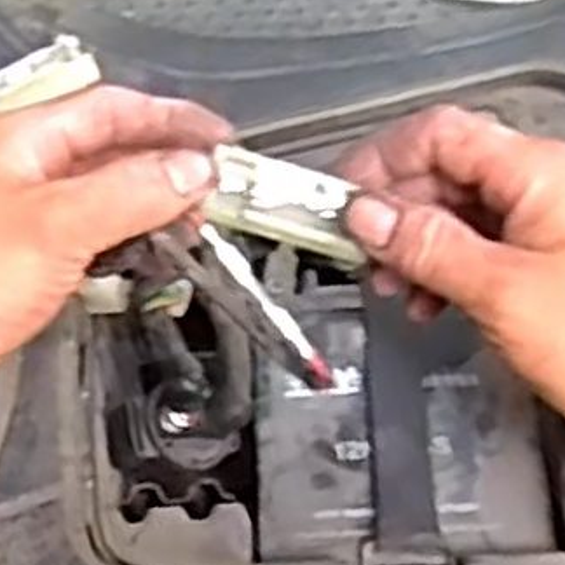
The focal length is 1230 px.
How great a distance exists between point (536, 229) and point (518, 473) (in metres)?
0.13

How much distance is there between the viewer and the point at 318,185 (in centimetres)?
41.2

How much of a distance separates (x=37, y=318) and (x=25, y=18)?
0.25 metres

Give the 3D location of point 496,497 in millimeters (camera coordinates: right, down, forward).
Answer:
(81, 82, 479)

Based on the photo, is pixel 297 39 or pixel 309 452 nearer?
pixel 309 452

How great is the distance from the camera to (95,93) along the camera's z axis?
40.1cm

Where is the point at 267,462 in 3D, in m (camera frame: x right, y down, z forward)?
(-0.006, 0.072, 0.493)

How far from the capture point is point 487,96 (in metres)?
0.54

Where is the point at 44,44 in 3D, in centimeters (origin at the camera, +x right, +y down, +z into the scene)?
(-10.7, -10.7, 54.8)

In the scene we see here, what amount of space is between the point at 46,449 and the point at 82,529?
33 millimetres

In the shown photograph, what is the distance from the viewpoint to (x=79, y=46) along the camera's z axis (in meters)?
0.55

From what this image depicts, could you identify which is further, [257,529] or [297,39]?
[297,39]

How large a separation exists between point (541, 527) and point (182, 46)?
25.9 cm

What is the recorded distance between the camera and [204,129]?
0.41m

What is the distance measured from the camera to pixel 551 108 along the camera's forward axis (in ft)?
1.77

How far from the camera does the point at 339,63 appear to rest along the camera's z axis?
0.54 meters

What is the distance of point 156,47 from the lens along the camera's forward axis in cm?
55.9

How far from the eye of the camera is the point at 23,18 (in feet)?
1.83

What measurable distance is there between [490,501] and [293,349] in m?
0.13

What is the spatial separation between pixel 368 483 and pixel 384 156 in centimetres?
13.8
